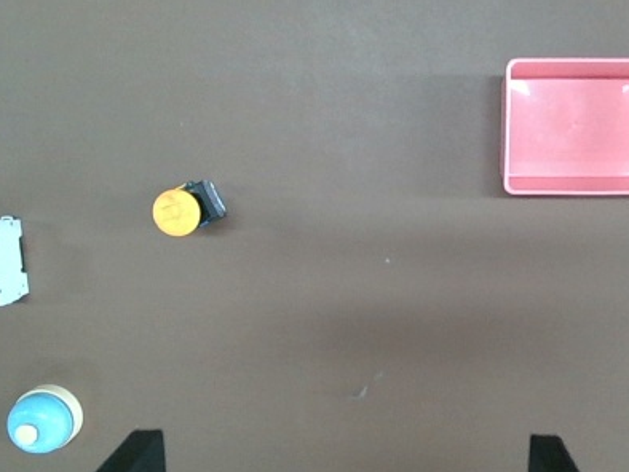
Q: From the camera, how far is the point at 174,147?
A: Close to 59.5 cm.
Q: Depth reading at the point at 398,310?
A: Close to 59.1 cm.
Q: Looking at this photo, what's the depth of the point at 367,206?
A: About 57.9 cm.
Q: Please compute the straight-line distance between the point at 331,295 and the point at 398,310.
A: 6.6 cm
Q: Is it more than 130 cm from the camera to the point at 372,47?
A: No
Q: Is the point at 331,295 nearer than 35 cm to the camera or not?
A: No
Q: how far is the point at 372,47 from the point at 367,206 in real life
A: Roughly 14.6 cm.
